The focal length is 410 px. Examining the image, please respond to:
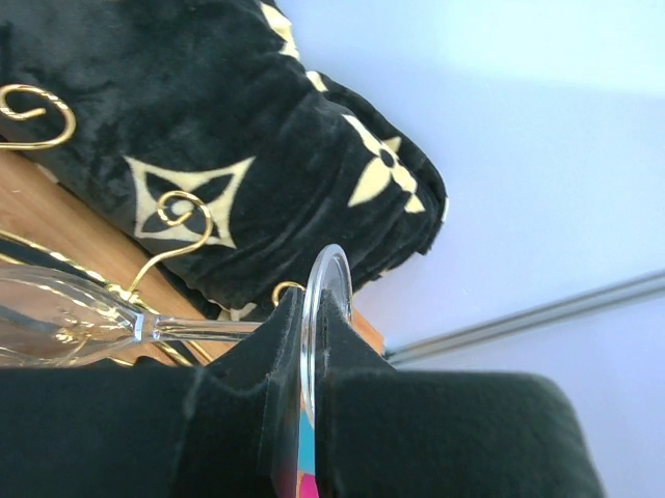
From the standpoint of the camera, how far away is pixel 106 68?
0.389 metres

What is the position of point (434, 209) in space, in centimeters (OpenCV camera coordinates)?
(16.0, -5.7, 61.2)

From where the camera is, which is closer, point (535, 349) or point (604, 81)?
point (604, 81)

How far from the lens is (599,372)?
2.041 ft

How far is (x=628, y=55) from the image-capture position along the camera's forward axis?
0.495 metres

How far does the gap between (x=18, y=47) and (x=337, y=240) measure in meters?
0.374

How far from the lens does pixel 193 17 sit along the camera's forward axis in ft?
1.325

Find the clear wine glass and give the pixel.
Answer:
(330, 296)

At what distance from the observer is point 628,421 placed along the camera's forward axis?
55.1cm

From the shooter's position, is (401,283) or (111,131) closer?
(111,131)

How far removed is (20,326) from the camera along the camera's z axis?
0.549 ft

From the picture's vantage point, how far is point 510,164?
2.021ft

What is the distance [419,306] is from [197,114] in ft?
1.980

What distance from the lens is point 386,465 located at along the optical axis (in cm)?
2.9

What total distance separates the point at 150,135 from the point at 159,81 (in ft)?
0.178

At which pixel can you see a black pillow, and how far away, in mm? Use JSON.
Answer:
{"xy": [208, 135], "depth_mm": 419}

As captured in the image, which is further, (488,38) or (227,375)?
(488,38)

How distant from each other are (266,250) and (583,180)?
485 mm

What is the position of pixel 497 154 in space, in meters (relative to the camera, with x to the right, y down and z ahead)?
(0.255, -0.141, 0.612)
